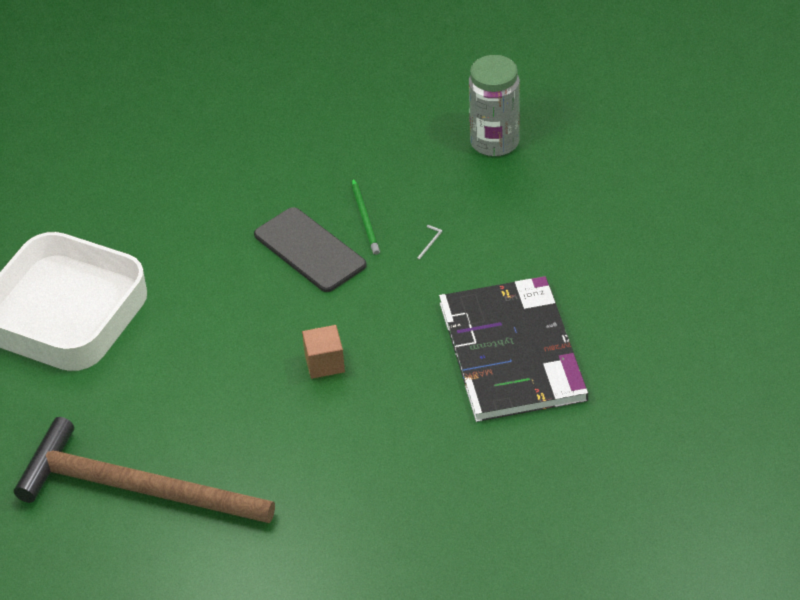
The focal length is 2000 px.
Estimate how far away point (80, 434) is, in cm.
236.4
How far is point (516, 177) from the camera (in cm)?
264.0
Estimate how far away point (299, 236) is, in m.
2.569
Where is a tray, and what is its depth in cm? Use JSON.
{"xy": [67, 300], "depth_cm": 251.5}
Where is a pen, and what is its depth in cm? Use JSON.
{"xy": [365, 218], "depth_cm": 258.6}
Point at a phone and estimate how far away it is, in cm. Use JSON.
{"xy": [310, 249], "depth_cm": 255.2}
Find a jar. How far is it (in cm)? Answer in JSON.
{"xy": [494, 105], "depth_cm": 259.9}
